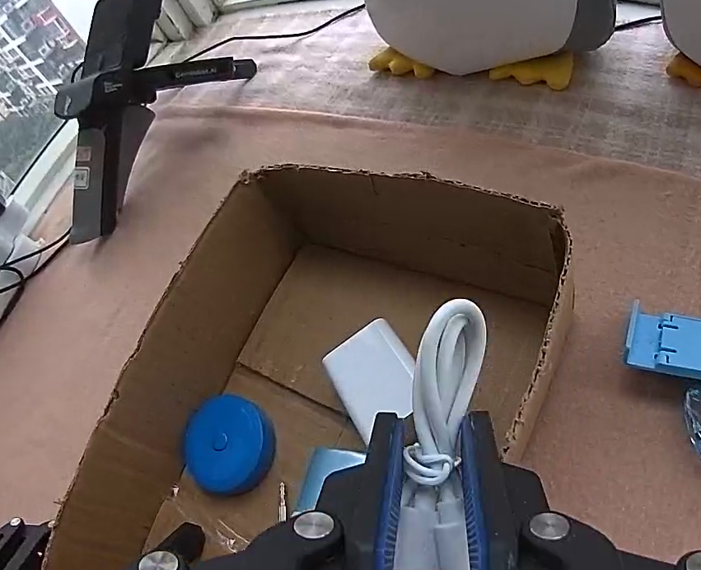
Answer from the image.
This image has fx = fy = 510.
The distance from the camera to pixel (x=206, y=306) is 248 millimetres.
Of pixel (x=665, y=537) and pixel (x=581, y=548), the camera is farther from pixel (x=665, y=537).
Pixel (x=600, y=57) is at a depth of 288 millimetres.
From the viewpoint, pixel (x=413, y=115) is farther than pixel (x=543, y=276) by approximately 123 millimetres.
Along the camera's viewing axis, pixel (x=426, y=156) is 296 millimetres out.
